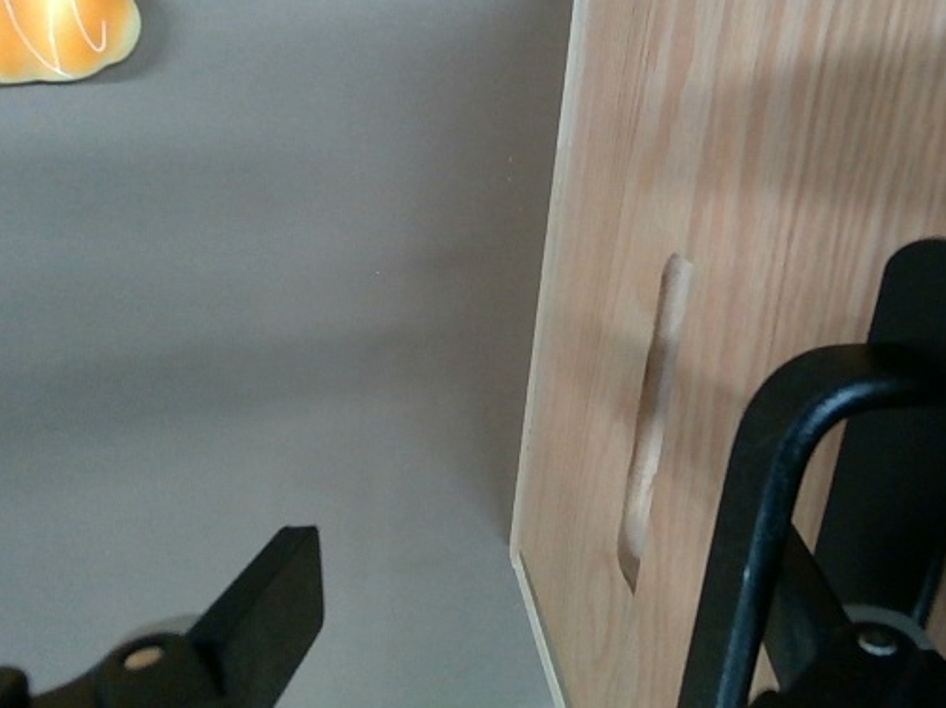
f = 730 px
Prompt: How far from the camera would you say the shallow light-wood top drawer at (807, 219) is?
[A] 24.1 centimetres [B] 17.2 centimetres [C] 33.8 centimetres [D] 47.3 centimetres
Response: [B]

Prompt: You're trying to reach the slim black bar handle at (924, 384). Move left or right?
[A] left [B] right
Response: [B]

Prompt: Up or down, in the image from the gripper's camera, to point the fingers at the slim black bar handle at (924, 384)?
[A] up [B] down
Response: [A]

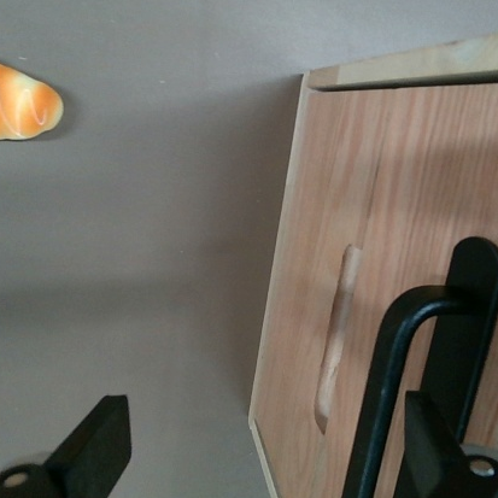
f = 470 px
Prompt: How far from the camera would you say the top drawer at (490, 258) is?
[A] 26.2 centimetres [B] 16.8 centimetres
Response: [B]

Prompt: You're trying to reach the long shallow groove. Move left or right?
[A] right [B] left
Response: [A]

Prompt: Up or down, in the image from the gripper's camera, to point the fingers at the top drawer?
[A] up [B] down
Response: [A]

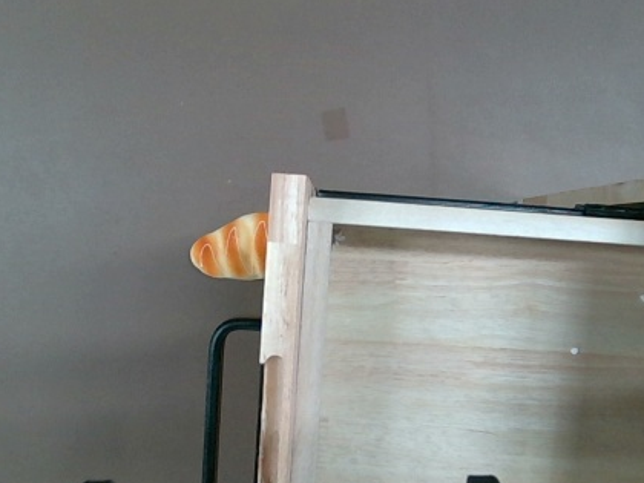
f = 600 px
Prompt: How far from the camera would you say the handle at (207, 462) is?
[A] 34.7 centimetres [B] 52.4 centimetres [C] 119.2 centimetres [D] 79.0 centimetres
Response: [A]

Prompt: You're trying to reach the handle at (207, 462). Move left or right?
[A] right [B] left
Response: [B]

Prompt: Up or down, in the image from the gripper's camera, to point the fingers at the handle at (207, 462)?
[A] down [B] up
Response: [A]

